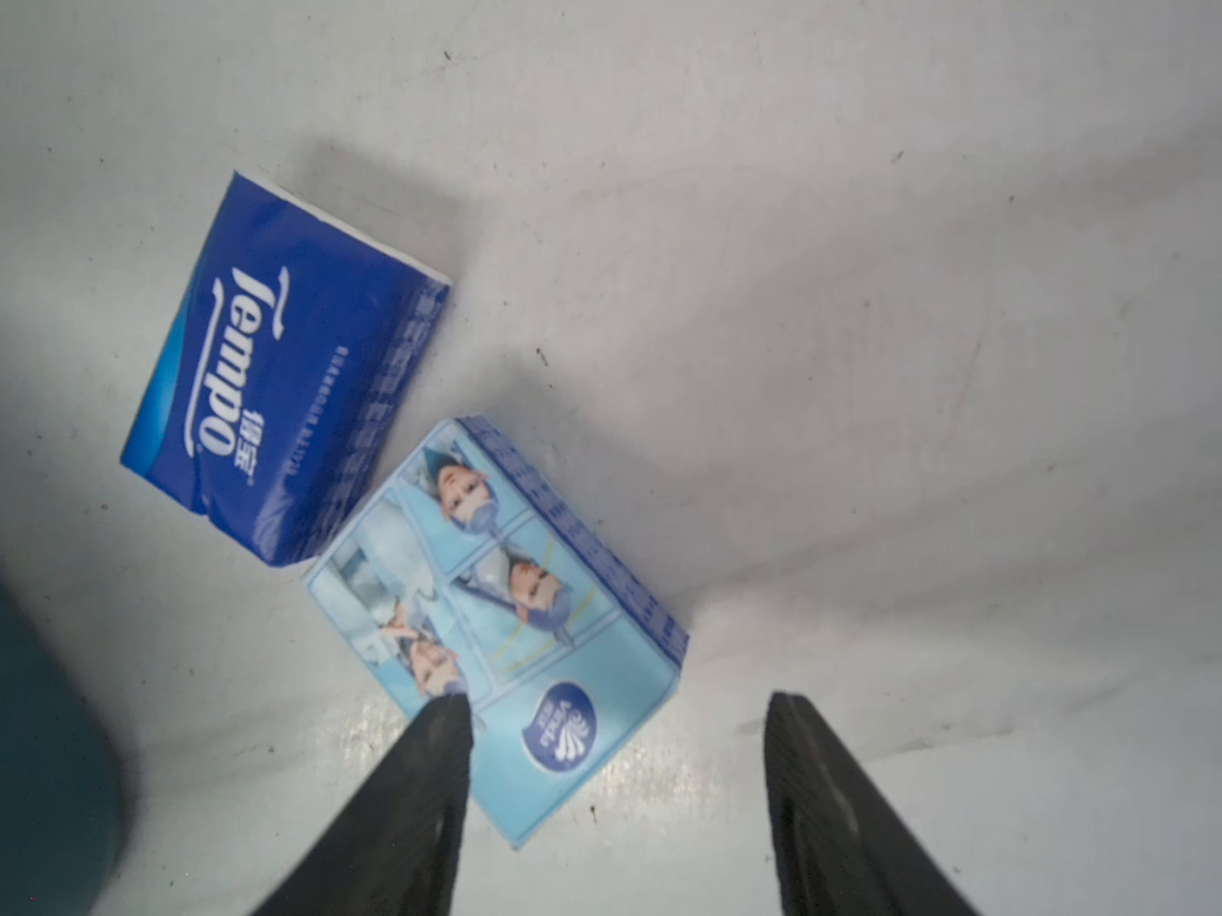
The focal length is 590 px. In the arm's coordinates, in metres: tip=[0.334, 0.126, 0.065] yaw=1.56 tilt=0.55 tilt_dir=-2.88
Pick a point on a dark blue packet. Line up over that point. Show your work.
Dark blue packet: at (306, 313)
Going straight down, the gripper lands at: (638, 670)
Gap right in the picture ≈ -0.075 m
Gap up in the picture ≈ 0.069 m
Picture right, in the arm's axes = (cos(yaw), sin(yaw)) = (cos(1.56), sin(1.56)) = (0.011, 1.000)
Picture up, in the arm's axes = (-sin(yaw), cos(yaw)) = (-1.000, 0.011)
Move = gap right × picture right + gap up × picture up = -0.075 × (0.011, 1.000) + 0.069 × (-1.000, 0.011) = (-0.070, -0.074) m
Goal = tip + move = (0.334, 0.126) + (-0.070, -0.074) = (0.264, 0.052) m
Distance to move = √((-0.070)² + (-0.074)²) = 0.102 m
Lined up already (within 0.02 m)? 0.102 ≥ 0.02, so no
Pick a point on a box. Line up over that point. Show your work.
Box: at (480, 599)
Going straight down, the gripper lands at: (638, 670)
Gap right in the picture ≈ -0.034 m
Gap up in the picture ≈ 0.012 m
Picture right, in the arm's axes = (cos(yaw), sin(yaw)) = (cos(1.56), sin(1.56)) = (0.011, 1.000)
Picture up, in the arm's axes = (-sin(yaw), cos(yaw)) = (-1.000, 0.011)
Move = gap right × picture right + gap up × picture up = -0.034 × (0.011, 1.000) + 0.012 × (-1.000, 0.011) = (-0.012, -0.034) m
Goal = tip + move = (0.334, 0.126) + (-0.012, -0.034) = (0.322, 0.092) m
Distance to move = √((-0.012)² + (-0.034)²) = 0.036 m
Lined up already (within 0.02 m)? 0.036 ≥ 0.02, so no
